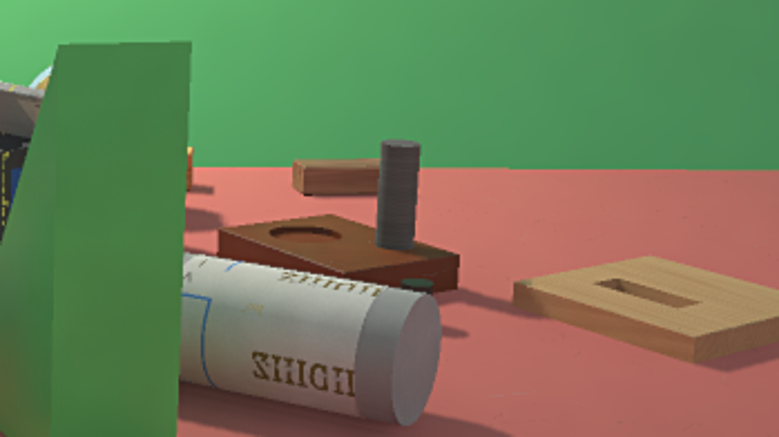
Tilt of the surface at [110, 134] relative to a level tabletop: 90 degrees
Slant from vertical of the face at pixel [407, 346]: 2 degrees
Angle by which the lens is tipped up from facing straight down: 77 degrees
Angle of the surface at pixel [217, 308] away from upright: 30 degrees
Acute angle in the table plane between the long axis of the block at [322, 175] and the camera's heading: 70 degrees
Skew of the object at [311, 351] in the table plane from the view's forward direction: 68 degrees
